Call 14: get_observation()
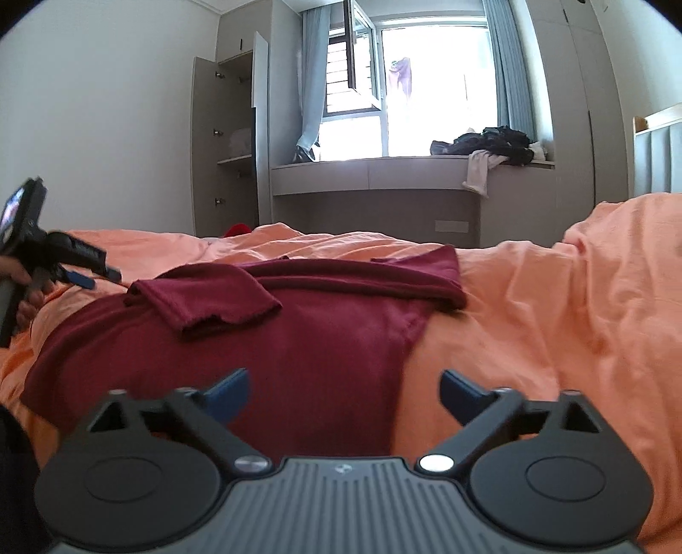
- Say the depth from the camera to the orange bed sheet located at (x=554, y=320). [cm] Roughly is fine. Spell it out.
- Twenty-eight centimetres
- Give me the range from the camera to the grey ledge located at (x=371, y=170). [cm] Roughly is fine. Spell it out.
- One hundred seventy-nine centimetres
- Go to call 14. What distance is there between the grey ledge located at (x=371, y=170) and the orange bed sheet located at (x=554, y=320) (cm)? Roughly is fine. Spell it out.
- One hundred sixty-nine centimetres
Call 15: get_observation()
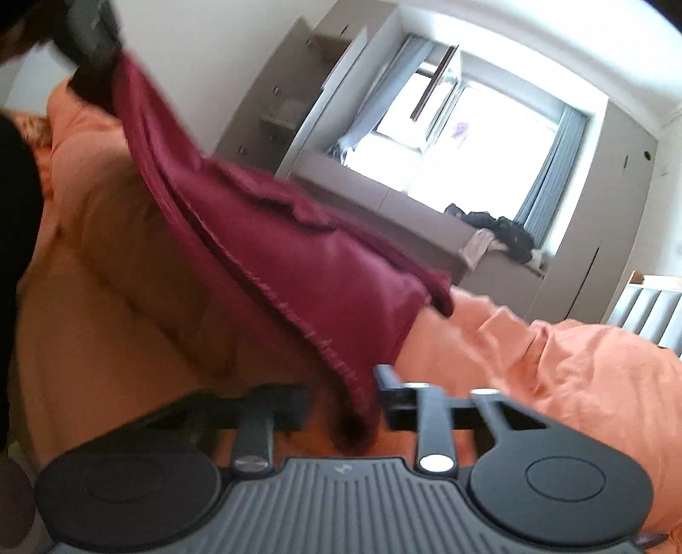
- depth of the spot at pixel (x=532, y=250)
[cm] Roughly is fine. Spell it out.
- One hundred seventy-six centimetres
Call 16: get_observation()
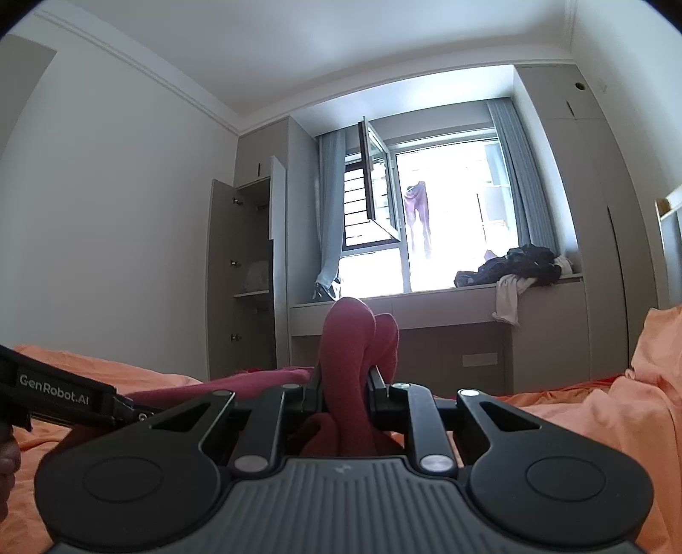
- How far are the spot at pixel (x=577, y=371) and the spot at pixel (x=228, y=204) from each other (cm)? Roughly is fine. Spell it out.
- Two hundred sixty centimetres
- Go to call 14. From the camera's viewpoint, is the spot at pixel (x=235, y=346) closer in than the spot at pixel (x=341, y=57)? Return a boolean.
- True
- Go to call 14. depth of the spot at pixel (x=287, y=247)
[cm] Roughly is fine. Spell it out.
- Seventy-two centimetres
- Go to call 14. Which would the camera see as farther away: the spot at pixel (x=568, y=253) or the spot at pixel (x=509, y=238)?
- The spot at pixel (x=509, y=238)
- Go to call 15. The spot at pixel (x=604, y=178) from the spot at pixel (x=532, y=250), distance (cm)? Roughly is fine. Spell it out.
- Seventy-seven centimetres
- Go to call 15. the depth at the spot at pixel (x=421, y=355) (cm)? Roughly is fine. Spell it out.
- Twenty-two centimetres
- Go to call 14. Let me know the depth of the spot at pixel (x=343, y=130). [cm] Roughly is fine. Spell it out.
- Two hundred forty-one centimetres
